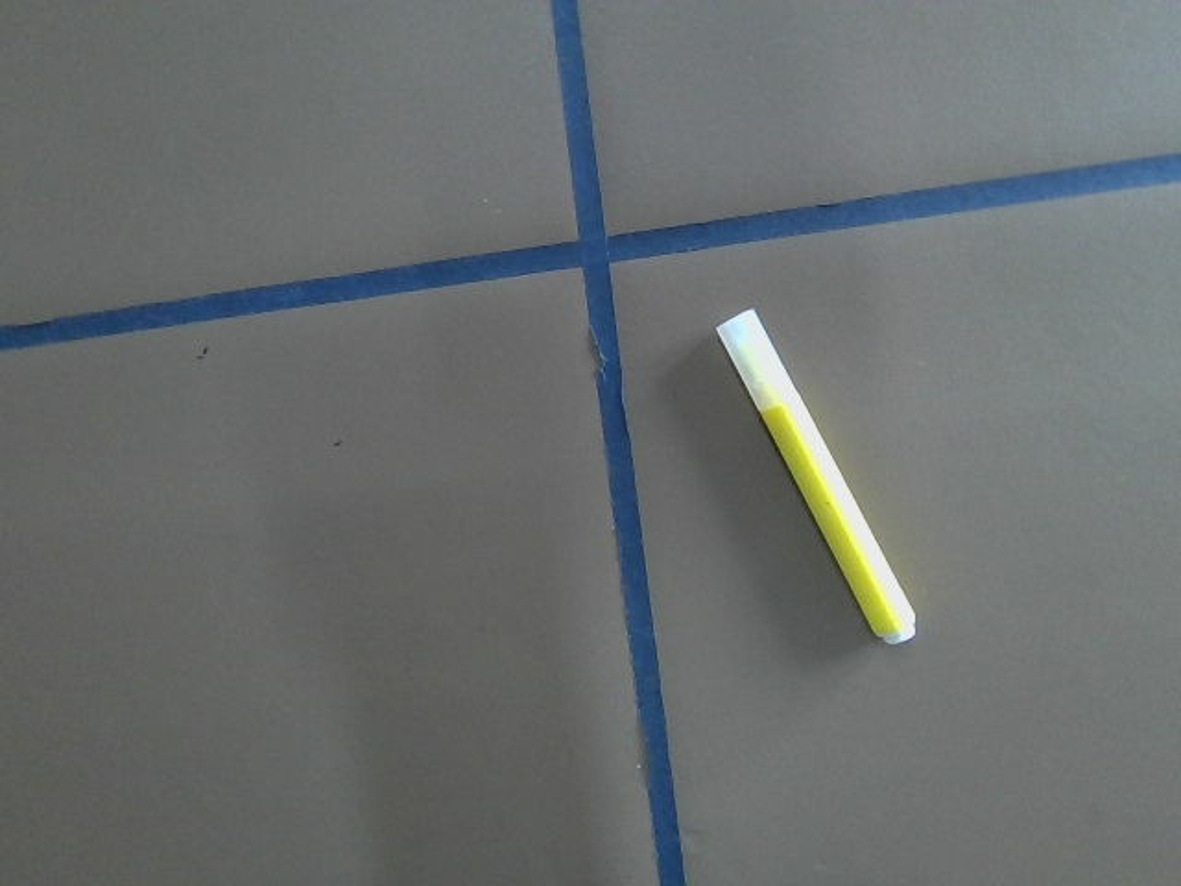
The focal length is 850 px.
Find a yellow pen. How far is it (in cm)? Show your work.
Location: (888, 610)
Opposite edges: (736, 318), (903, 641)
Size in pixels = sqrt((903 - 736)**2 + (641 - 318)**2) = 364 px
Actual size ~ 13.2 cm
Depth = focal length * actual size / size in pixels = 850 * 13.2 / 364 = 30.8 cm
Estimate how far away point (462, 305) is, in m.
0.329
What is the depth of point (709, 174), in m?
0.320
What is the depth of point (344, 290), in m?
0.332
